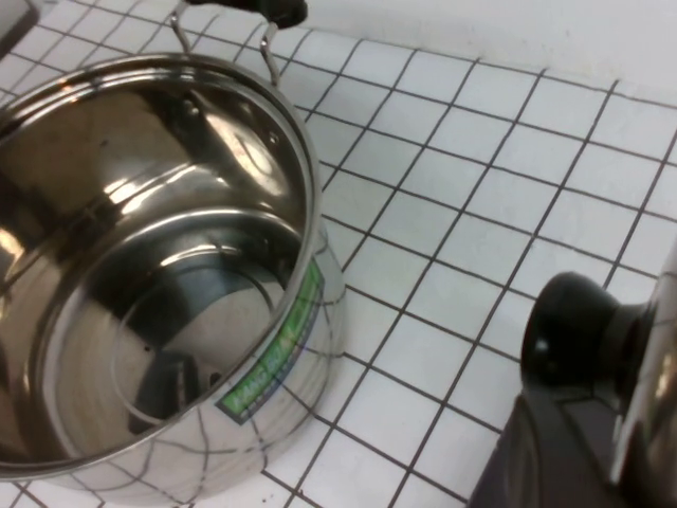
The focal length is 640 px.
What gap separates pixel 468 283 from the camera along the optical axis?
1.336ft

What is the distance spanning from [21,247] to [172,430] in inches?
7.38

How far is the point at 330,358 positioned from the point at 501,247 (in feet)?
0.455

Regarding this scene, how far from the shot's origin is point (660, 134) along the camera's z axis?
1.424ft

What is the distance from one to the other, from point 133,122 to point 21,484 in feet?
0.764

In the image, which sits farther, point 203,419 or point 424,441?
point 424,441

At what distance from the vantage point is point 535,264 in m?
0.404

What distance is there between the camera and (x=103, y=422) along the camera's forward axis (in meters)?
0.387

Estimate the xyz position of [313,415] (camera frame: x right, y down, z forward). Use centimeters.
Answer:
(-1.3, 8.6, 37.4)

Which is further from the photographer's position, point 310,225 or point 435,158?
point 435,158

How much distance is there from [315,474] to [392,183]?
8.33 inches

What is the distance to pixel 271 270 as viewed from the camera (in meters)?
0.424

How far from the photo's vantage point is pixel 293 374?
0.312 meters

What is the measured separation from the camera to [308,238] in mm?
280

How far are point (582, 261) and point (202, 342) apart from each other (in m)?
0.244

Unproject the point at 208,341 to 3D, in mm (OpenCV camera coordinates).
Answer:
(-82, 47, 413)

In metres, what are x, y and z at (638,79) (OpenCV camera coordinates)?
(0.212, -0.132, 0.455)

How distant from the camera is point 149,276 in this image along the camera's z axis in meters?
0.434

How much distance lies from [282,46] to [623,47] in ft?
0.912

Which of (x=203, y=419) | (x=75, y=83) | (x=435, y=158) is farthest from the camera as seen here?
(x=435, y=158)

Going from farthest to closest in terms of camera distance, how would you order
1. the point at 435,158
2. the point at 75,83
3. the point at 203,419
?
the point at 435,158
the point at 75,83
the point at 203,419

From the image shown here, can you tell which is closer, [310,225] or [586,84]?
[310,225]

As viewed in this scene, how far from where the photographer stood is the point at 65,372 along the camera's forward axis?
397mm
